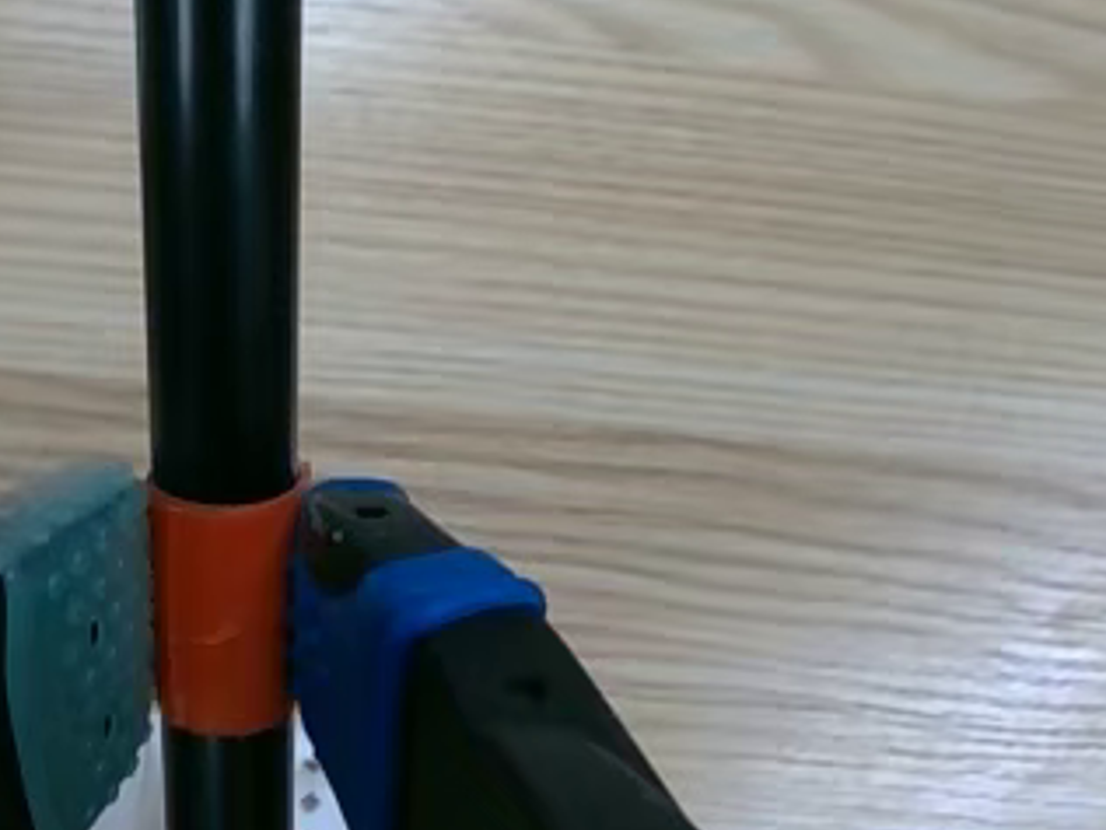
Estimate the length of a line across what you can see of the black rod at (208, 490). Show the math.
Physical size: about 1.2 cm
Opposite edges: (152, 490), (292, 490)
Size in the image = 292 - 152 = 140 px
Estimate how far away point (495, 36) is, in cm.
27.5
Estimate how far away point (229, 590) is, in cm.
11.3
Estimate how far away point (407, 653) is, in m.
0.095
